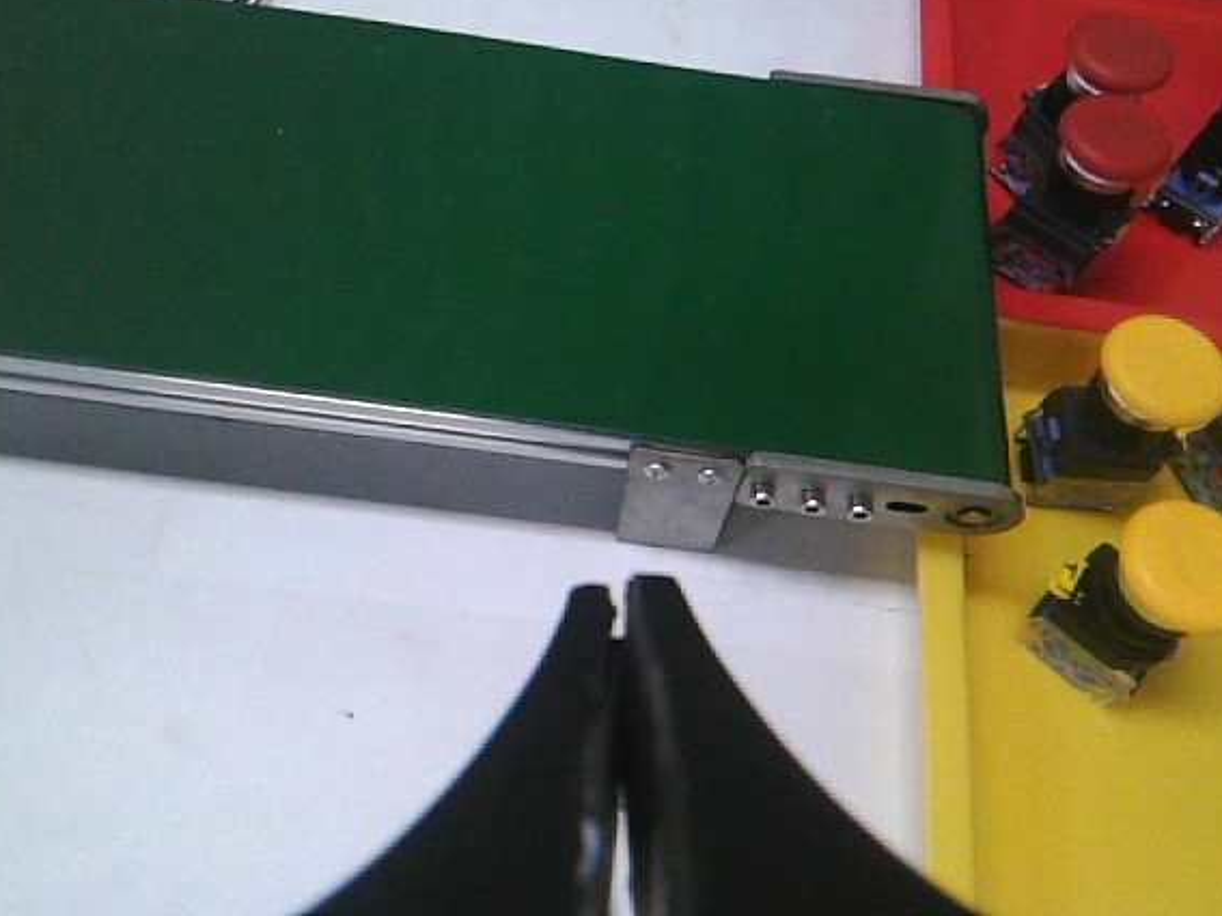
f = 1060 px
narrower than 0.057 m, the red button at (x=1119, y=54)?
yes
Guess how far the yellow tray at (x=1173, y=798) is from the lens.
0.326 m
